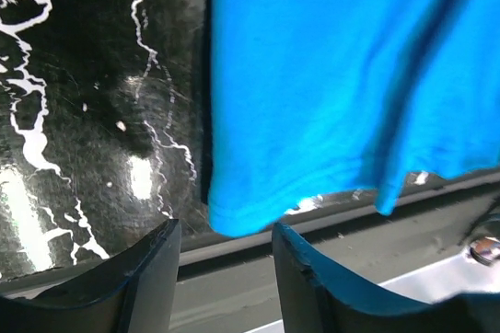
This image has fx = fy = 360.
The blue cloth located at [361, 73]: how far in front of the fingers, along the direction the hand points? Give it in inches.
2.4 inches.
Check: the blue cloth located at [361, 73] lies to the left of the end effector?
No.
